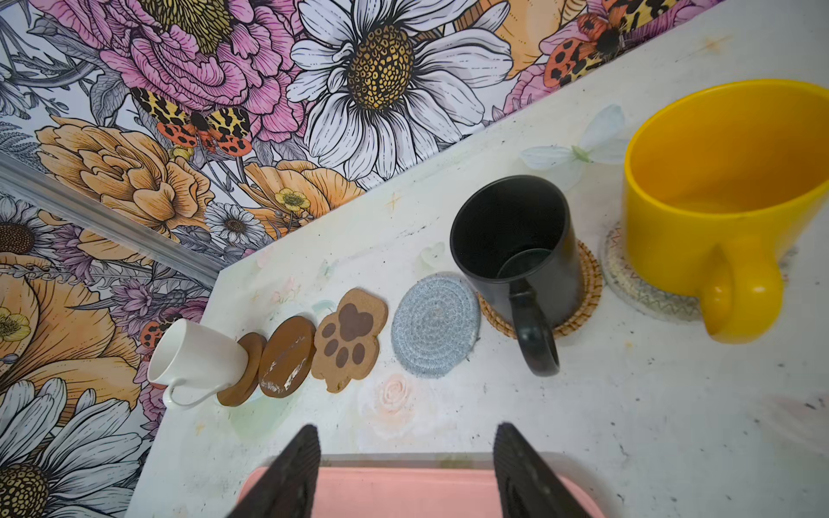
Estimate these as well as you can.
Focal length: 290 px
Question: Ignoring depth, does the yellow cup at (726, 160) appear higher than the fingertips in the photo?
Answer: Yep.

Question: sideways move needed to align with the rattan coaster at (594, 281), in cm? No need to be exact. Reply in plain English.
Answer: The sideways correction needed to align the end effector with the rattan coaster at (594, 281) is 16 cm to the right.

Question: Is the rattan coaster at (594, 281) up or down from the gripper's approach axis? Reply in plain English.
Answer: To aim directly at the rattan coaster at (594, 281), the end effector must shift, in its own frame, down.

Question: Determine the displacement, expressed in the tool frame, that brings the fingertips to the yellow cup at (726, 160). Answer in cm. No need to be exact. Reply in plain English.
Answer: Using the gripper's own axes, the move from the fingertips to the yellow cup at (726, 160) is 20 cm to the right, 7 cm up and 13 cm forward.

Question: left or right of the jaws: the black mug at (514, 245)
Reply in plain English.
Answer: From the hand's current position, the black mug at (514, 245) is to the right.

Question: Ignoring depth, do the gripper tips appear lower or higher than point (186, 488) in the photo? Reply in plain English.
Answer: In the photo, the gripper tips appear higher than point (186, 488).

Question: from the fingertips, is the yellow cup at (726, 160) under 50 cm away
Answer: Yep.

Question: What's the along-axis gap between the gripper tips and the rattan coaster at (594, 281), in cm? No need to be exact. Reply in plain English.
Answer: The approach-axis offset between the TCP and the rattan coaster at (594, 281) is 15 cm.

